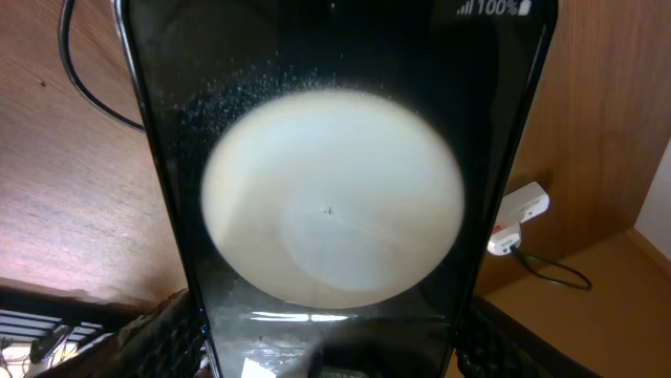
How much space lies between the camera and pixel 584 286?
711 mm

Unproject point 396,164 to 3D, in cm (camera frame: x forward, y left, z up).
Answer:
(6.9, -1.2, 0.5)

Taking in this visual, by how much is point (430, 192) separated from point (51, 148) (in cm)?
29.1

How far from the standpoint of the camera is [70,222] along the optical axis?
1.004 feet

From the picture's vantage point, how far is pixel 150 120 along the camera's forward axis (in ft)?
0.213

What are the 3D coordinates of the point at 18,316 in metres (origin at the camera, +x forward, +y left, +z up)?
(0.361, 0.340, -0.136)

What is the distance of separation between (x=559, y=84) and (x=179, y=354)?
15.56 inches

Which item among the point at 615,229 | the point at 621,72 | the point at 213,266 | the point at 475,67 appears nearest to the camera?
the point at 475,67

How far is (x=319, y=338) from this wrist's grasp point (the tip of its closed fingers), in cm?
0.9

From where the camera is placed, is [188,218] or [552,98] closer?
[188,218]

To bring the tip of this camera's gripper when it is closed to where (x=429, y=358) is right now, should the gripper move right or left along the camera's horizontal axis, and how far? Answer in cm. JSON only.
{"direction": "right", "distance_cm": 2.8}

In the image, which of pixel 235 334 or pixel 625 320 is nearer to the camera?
pixel 235 334

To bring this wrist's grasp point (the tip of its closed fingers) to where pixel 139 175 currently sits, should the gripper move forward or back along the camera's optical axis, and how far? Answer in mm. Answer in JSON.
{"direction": "forward", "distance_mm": 193}

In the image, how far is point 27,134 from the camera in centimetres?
23.7

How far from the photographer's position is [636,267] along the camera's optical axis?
2.259 ft

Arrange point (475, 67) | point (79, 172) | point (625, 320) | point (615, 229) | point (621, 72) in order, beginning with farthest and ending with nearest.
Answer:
point (615, 229)
point (625, 320)
point (621, 72)
point (79, 172)
point (475, 67)

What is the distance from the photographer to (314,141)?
0.219 feet

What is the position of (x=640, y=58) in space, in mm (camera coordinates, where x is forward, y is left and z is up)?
(342, -308, 133)

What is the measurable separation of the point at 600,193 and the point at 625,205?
12.0 centimetres

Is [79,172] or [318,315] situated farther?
[79,172]

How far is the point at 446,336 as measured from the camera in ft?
0.307

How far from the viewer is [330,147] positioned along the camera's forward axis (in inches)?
2.65

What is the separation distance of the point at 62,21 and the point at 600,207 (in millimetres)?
748

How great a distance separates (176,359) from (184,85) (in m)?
0.062

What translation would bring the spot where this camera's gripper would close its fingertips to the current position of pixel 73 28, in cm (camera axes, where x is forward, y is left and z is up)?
(10.3, 15.3, 12.8)

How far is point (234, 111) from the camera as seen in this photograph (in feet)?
0.210

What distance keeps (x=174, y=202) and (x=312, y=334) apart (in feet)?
0.167
